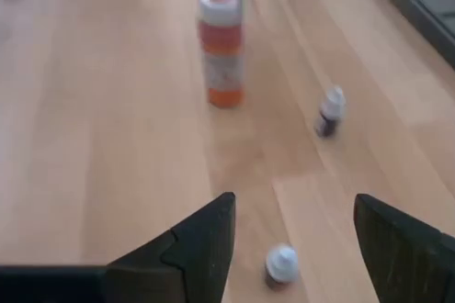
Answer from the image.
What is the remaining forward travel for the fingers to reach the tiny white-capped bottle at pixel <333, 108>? 15 centimetres
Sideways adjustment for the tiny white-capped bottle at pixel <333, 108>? 4 centimetres to the right
